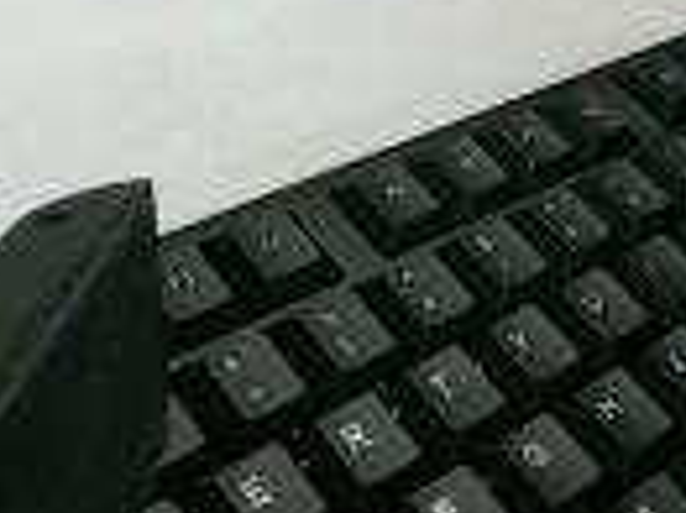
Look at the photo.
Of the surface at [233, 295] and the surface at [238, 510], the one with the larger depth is the surface at [233, 295].
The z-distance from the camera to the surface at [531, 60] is 12 inches.
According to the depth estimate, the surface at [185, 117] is 10 inches from the camera.
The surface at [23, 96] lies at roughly 10 inches from the camera.
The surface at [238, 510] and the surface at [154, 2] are 6 inches apart.
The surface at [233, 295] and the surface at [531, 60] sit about 5 inches from each other.
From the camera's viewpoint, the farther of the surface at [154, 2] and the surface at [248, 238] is the surface at [154, 2].
